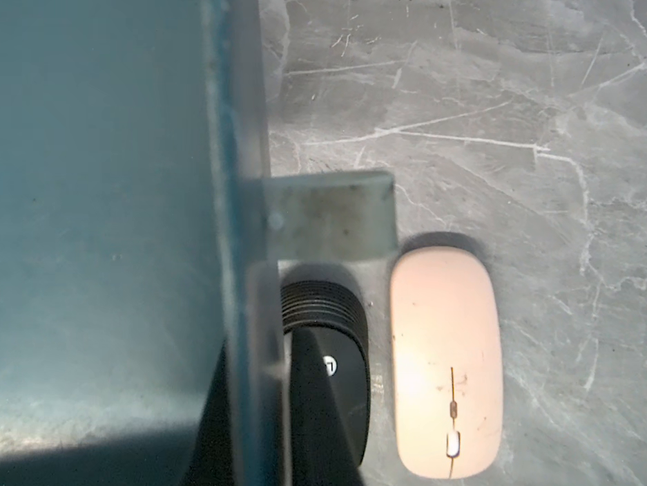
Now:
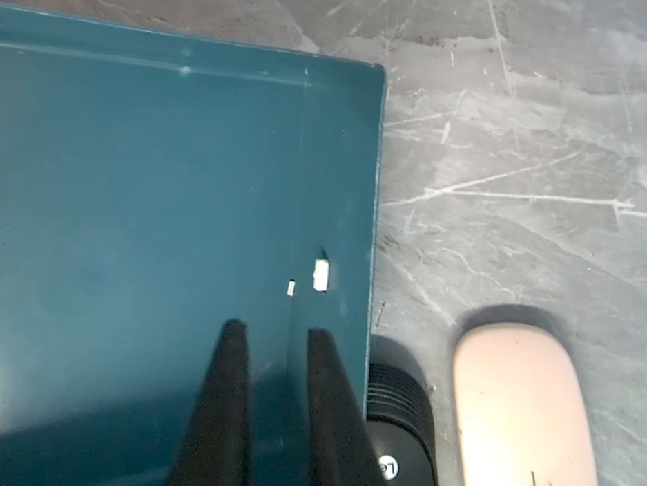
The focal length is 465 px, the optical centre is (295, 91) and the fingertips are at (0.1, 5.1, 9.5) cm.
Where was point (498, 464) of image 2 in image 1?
[424, 362]
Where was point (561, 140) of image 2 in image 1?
[495, 91]
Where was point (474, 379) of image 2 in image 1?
[408, 293]
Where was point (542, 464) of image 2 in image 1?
[460, 361]
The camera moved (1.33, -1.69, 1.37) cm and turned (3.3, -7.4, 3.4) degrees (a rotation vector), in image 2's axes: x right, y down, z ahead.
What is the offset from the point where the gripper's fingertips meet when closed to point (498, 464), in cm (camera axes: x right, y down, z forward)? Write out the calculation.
Same point in image 1: (424, 362)
Lens distortion: small
With the camera's turn undone = (424, 362) rotated by (-3.3, 7.4, -3.4) degrees = (516, 403)
Shift in y = 403 − 464 = -61 px
Pixels from centre = 403 − 91 = 312 px
Depth = (focal length × move down − pixels from centre × move ahead) ÷ shift = (465 × (-1.69) − 312 × 1.37) ÷ (-61) = (-785.85 − 427.44) ÷ (-61) = -1213.29 ÷ (-61) = 19.9 cm
Right of the camera ≈ 8.7 cm
Down from the camera ≈ 14.9 cm
From the fingertips = (right, down, depth) − fingertips = (8.7, 14.9, 19.9) − (0.1, 5.1, 9.5) = (8.6, 9.8, 10.4) cm
Between the fingers? no
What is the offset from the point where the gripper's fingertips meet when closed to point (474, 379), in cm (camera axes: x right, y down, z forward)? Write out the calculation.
Same point in image 1: (408, 293)
Lens distortion: small
With the camera's turn undone = (408, 293) rotated by (-3.3, 7.4, -3.4) degrees = (492, 326)
Shift in y = 326 − 379 = -53 px
Pixels from centre = 326 − 91 = 235 px
Depth = (focal length × move down − pixels from centre × move ahead) ÷ shift = (465 × (-1.69) − 235 × 1.37) ÷ (-53) = (-785.85 − 321.95) ÷ (-53) = -1107.8 ÷ (-53) = 20.9 cm
Right of the camera ≈ 8.1 cm
Down from the camera ≈ 12.1 cm
From the fingertips = (right, down, depth) − fingertips = (8.1, 12.1, 20.9) − (0.1, 5.1, 9.5) = (8.0, 7.0, 11.4) cm
Between the fingers? no
